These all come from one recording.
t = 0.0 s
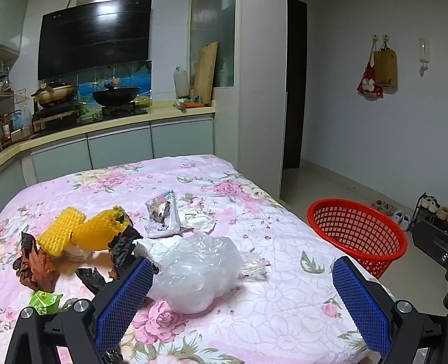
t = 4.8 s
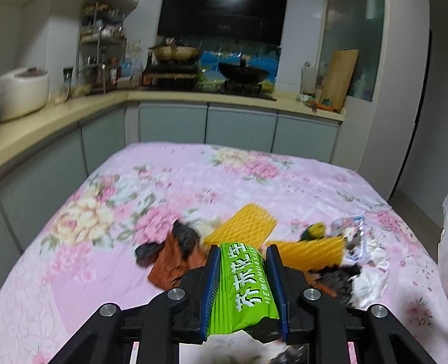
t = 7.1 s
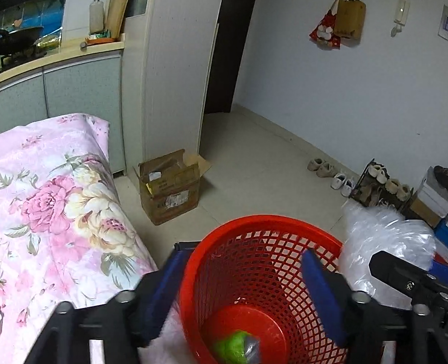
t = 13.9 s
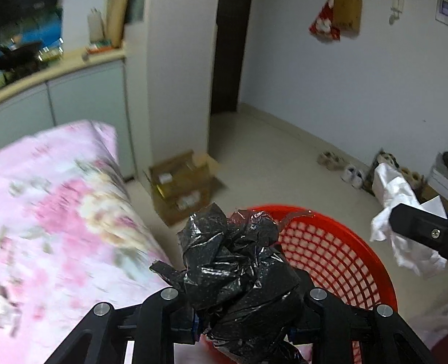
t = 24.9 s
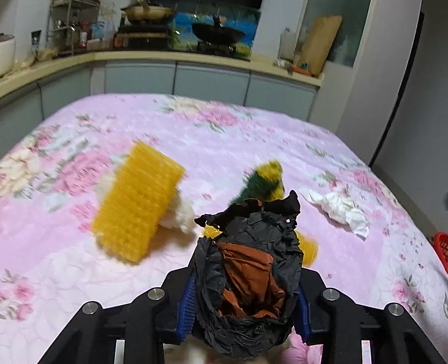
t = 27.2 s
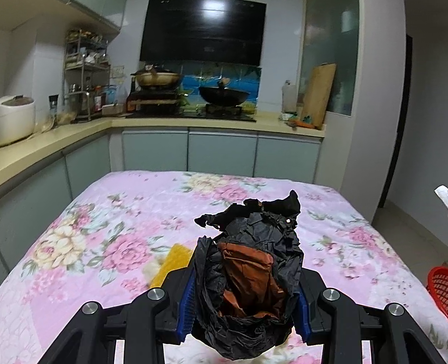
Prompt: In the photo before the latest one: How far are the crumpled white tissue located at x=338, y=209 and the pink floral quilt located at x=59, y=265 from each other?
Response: 26.8 centimetres

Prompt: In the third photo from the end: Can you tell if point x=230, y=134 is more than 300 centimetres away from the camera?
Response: nope

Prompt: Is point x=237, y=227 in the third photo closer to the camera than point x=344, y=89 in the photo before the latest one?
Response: yep

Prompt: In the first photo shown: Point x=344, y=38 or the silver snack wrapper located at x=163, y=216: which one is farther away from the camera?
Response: point x=344, y=38

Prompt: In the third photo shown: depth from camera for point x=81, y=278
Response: 13.1 centimetres

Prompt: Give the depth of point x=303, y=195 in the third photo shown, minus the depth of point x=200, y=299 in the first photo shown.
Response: 120.1 centimetres

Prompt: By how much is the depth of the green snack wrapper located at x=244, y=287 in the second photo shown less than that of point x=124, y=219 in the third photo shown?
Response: 12.3 centimetres

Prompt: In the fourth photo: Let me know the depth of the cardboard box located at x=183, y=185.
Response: 97.7 centimetres

